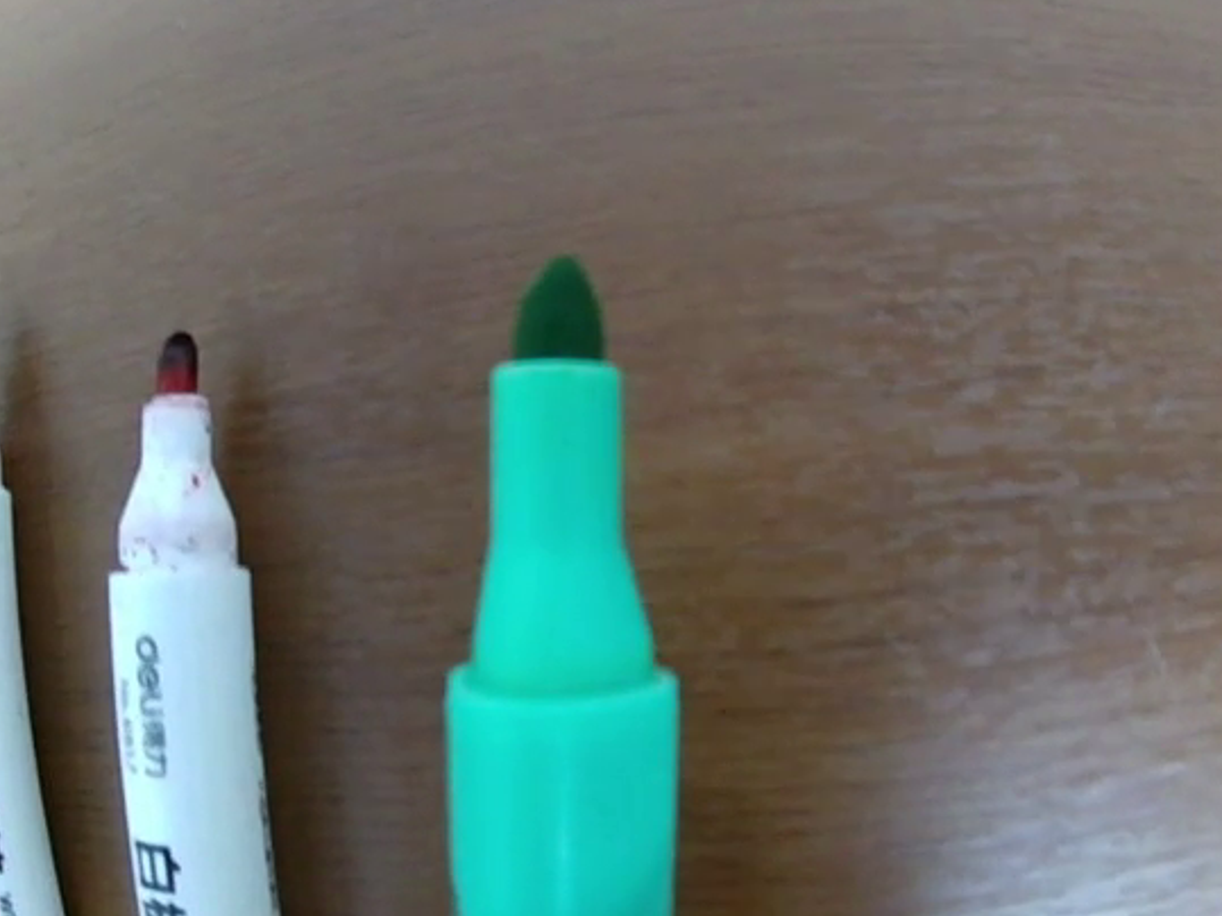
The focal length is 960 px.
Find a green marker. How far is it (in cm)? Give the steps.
Position in the image: (563, 710)
Edges: (450, 739), (676, 739)
Span in pixels = 676 - 450 = 226 px
Actual span: about 1.2 cm
Distance = focal length * actual span / span in pixels = 960 * 1.2 / 226 = 5.1 cm
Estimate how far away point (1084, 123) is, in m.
0.084
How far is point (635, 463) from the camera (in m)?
0.093
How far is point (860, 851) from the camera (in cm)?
8.9
